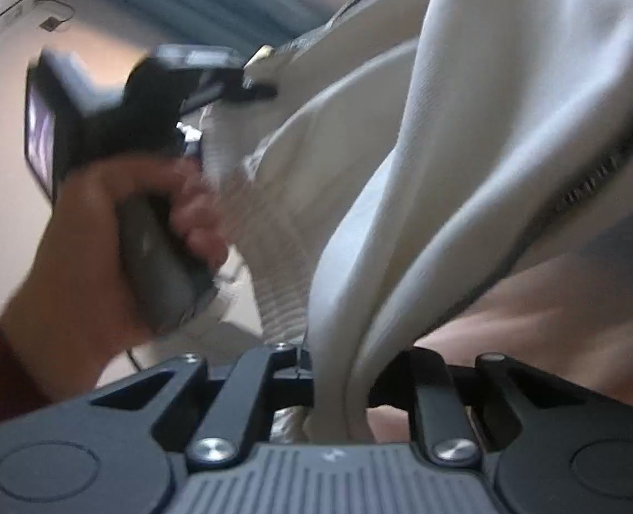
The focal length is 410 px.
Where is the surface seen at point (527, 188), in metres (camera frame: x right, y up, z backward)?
(0.043, 0.014, -0.075)

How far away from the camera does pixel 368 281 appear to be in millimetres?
96

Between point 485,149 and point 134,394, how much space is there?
0.311 feet

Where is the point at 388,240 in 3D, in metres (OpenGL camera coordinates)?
(0.016, 0.004, -0.094)

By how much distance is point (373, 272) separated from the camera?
95 millimetres

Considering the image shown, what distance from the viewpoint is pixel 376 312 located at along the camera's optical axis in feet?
0.317

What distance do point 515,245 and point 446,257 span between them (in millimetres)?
15

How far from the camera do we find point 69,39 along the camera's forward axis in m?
1.665

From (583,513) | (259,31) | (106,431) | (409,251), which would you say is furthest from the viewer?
(259,31)

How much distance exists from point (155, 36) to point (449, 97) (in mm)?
2299

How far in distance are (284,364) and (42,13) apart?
2524 mm

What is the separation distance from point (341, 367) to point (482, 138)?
0.065 metres

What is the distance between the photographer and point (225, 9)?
1.672m

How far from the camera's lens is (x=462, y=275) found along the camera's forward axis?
0.276 feet

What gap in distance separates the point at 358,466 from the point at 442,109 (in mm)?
78

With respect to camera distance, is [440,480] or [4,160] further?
[4,160]

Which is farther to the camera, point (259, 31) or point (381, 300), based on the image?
point (259, 31)

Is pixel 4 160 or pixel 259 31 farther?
pixel 259 31

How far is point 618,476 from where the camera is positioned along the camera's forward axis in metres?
0.042

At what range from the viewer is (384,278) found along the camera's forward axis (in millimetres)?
95

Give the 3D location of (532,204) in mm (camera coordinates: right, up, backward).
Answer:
(44, 10, -76)

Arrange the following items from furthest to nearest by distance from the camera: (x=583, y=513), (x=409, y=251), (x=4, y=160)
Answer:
(x=4, y=160)
(x=409, y=251)
(x=583, y=513)

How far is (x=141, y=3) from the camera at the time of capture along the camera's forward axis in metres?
1.699
